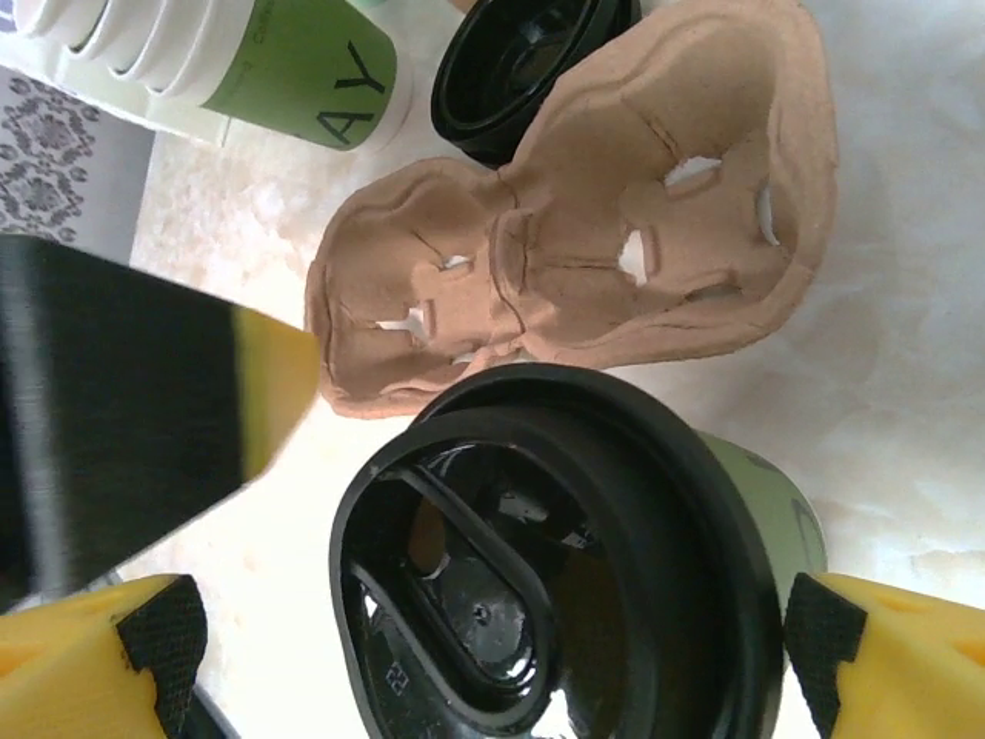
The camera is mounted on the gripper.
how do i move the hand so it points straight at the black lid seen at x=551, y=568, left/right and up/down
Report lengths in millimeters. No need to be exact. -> 9 mm to the right and 3 mm up, then it's aligned.
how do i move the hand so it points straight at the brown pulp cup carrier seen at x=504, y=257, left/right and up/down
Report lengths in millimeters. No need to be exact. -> 4 mm to the right and 18 mm up, then it's aligned.
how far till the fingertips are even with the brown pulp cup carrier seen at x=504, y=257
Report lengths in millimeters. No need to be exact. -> Still 137 mm.
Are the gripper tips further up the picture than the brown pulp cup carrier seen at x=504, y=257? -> No.
